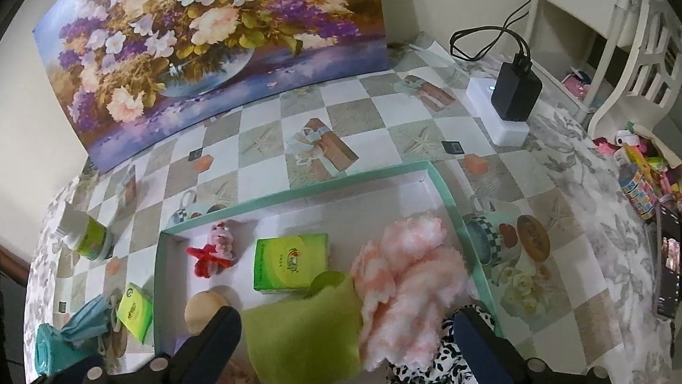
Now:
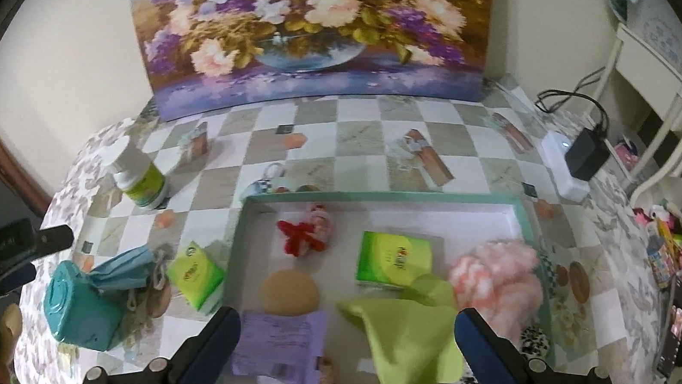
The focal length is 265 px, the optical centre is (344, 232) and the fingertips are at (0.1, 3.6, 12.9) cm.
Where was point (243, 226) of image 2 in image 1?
[162, 259]
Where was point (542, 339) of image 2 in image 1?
[483, 319]
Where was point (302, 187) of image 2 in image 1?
[212, 207]
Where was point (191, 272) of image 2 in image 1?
[132, 311]
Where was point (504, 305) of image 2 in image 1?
[407, 290]
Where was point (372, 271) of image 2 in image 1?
[268, 279]
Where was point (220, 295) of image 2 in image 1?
[153, 327]
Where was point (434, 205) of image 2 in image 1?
[333, 193]
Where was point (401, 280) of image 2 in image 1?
[295, 283]
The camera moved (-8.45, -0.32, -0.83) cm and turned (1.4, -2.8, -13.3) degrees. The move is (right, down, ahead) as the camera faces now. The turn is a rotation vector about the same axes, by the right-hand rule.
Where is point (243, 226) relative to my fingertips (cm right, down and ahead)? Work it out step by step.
Match in image 1: (162, 259)
Lens distortion: too large to triangulate
Depth ≈ 25.3 cm
Right of the camera ≈ -10.2 cm
Down from the camera ≈ -0.6 cm
Offset = (right, down, depth) - fingertips = (-10.2, -0.6, 25.3) - (0.1, 3.6, 12.9) = (-10.3, -4.2, 12.4) cm
Would closing now pinch that exact spot? no
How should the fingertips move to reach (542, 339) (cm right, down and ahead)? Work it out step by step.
Match in image 1: (483, 319)
Lens distortion: too large to triangulate
Depth ≈ 17.2 cm
Right of the camera ≈ 17.6 cm
Down from the camera ≈ 9.5 cm
Offset = (right, down, depth) - fingertips = (17.6, 9.5, 17.2) - (0.1, 3.6, 12.9) = (17.5, 5.9, 4.3) cm
Would closing now pinch that exact spot? no
